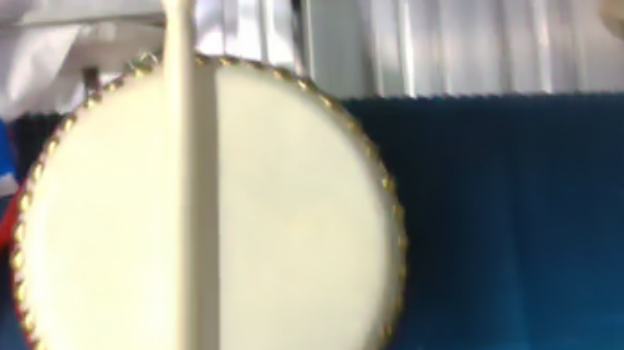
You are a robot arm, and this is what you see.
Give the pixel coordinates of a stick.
<179, 202>
